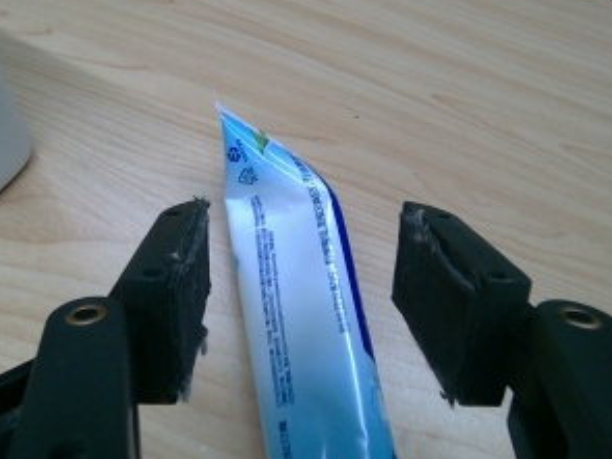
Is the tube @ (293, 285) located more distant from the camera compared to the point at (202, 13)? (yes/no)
no
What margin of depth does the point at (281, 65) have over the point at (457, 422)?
around 86 millimetres
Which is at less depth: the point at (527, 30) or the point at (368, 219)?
the point at (368, 219)
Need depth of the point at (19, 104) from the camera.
around 220 millimetres
